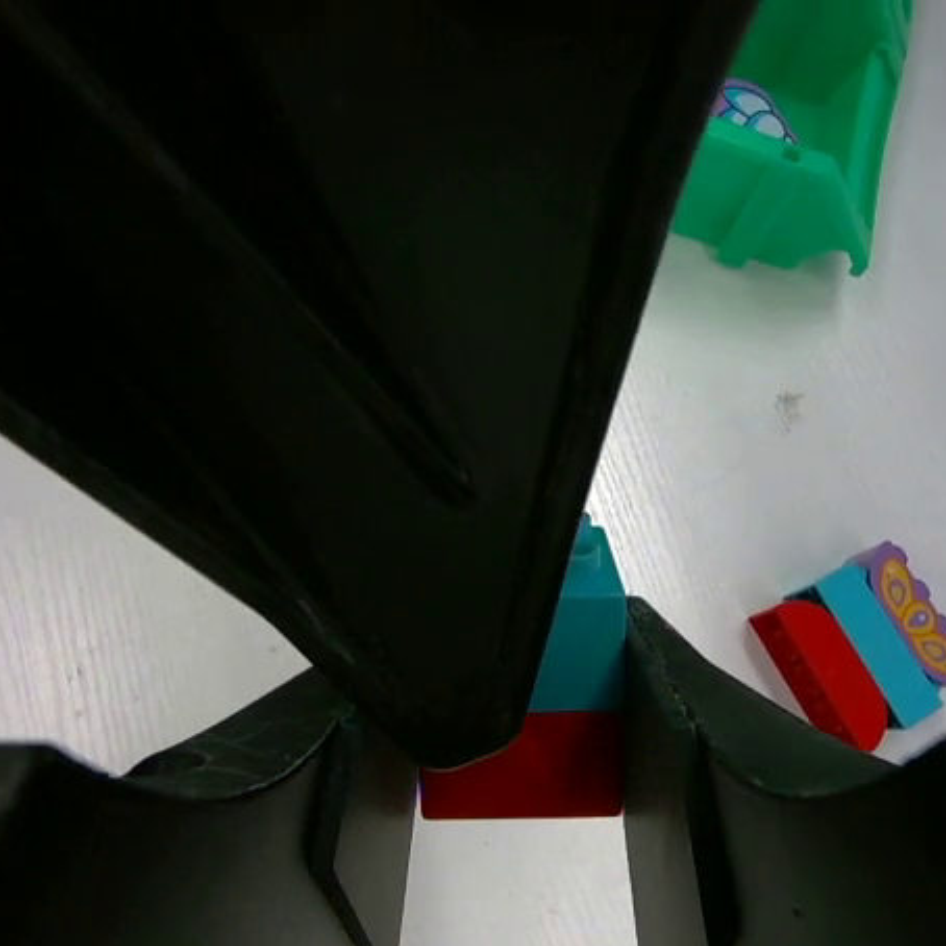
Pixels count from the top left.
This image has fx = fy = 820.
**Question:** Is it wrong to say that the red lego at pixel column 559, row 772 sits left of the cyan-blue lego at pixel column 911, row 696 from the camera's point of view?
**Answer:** no

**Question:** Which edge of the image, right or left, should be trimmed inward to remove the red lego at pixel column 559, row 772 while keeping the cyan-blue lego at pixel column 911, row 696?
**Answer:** left

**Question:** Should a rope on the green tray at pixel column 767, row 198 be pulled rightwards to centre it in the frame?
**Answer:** no

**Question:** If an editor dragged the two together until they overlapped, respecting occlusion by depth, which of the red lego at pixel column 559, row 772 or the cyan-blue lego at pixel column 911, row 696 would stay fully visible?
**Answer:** the red lego

